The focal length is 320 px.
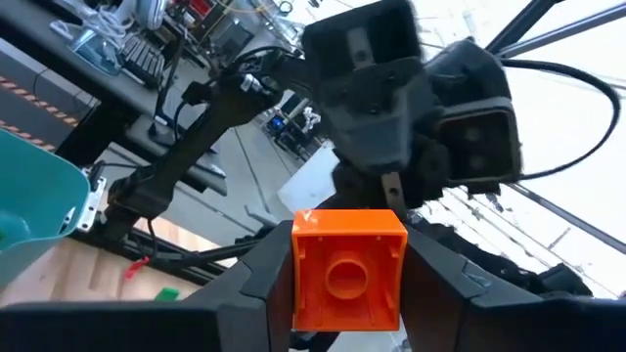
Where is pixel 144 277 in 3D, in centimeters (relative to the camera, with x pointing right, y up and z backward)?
(-32.9, -18.8, -60.2)

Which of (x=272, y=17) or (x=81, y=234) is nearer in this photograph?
(x=81, y=234)

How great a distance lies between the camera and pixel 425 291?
7.4cm

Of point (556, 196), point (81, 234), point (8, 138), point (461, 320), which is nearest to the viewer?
point (461, 320)

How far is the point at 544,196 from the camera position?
3.484m

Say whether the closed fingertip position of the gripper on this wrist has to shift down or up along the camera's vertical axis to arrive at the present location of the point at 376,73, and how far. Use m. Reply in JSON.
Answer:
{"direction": "up", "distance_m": 0.073}

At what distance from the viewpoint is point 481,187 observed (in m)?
0.202

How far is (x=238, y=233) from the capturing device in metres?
3.125

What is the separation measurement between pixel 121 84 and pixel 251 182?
374.5cm

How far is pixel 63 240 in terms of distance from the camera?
0.531 metres

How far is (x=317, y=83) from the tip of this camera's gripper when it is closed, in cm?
9.5

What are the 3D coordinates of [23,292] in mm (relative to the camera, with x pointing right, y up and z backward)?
(-392, -153, -422)

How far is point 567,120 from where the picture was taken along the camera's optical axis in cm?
317.5

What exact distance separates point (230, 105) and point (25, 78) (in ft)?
9.216

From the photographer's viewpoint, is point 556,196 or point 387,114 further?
point 556,196

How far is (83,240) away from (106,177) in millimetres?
186

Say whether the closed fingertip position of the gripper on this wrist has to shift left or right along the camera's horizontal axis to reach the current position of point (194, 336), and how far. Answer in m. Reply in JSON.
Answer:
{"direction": "left", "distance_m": 0.024}

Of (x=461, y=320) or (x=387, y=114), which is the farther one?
(x=387, y=114)

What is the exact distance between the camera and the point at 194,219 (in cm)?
270.7

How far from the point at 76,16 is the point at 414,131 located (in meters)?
1.064

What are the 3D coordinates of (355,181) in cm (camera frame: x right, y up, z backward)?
(2.6, -0.1, -20.5)

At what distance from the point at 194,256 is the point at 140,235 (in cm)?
11.7

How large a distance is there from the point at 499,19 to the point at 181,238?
3.440 m

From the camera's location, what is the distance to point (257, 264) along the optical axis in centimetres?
7.3

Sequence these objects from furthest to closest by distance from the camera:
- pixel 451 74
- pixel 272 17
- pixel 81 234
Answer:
pixel 272 17, pixel 81 234, pixel 451 74

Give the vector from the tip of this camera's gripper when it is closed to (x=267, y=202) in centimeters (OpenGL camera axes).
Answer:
(-65.5, -29.9, -412.8)

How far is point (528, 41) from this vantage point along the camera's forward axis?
0.659 meters
